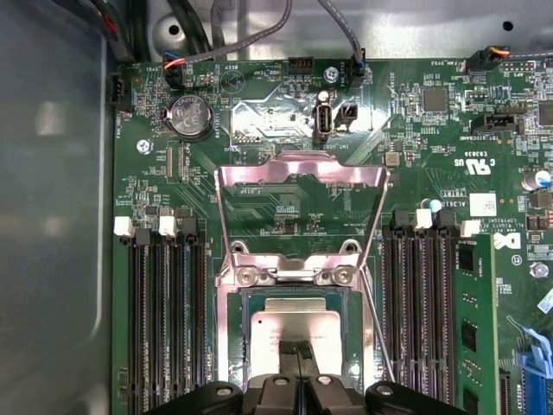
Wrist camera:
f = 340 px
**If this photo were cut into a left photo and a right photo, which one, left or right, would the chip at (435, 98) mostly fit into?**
Right.

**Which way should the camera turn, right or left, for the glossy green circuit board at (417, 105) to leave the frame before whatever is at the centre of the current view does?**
Left.

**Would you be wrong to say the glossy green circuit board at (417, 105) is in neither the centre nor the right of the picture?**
Yes.

